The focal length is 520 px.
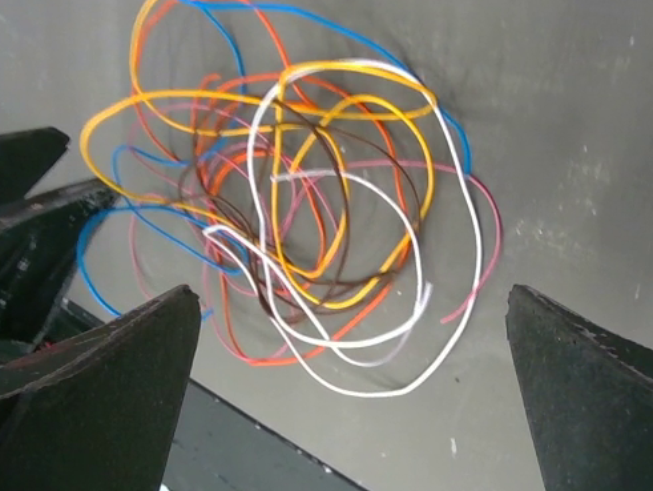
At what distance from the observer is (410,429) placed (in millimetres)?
270

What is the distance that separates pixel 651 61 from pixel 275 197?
180 mm

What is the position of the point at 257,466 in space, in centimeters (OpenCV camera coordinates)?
(-4.5, 14.7, 35.7)

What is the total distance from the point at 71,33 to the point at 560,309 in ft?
1.172

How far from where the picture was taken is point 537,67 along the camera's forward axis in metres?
0.183

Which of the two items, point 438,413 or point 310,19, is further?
point 438,413

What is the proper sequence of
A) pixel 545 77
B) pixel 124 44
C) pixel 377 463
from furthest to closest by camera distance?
pixel 124 44
pixel 377 463
pixel 545 77

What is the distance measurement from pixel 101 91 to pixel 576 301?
0.312m

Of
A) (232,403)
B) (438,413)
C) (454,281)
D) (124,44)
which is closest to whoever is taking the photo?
(454,281)

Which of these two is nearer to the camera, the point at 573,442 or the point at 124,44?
the point at 573,442

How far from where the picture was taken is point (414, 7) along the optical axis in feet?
0.671

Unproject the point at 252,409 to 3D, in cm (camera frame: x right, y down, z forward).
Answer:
(-4.8, 10.6, 34.8)

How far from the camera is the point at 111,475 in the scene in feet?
0.329

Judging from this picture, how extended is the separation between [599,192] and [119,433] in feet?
0.556

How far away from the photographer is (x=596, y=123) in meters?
0.177

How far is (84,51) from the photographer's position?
0.346 meters

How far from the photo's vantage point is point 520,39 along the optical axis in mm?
184

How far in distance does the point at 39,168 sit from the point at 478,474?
26.8 cm

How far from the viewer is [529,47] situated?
182mm

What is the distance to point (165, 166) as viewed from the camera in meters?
0.329

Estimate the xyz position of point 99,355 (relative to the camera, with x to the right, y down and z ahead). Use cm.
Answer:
(-4.0, 1.9, 9.6)

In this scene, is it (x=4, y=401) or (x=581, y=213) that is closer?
(x=4, y=401)

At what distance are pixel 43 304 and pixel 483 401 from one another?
0.205 meters
